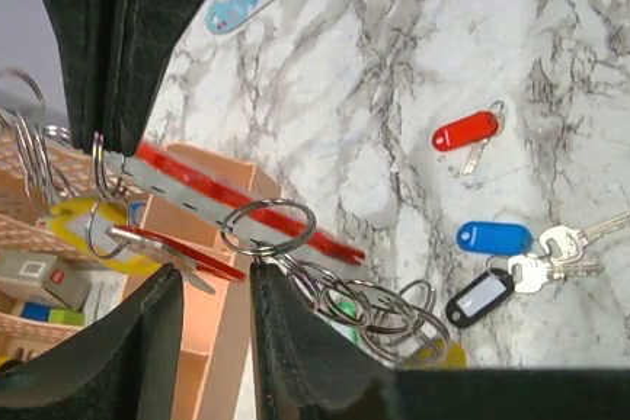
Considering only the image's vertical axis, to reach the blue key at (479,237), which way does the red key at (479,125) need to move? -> down
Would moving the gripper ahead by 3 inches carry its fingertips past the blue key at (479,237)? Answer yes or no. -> No
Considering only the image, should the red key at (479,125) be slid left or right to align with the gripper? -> left
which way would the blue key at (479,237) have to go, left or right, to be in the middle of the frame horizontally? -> left
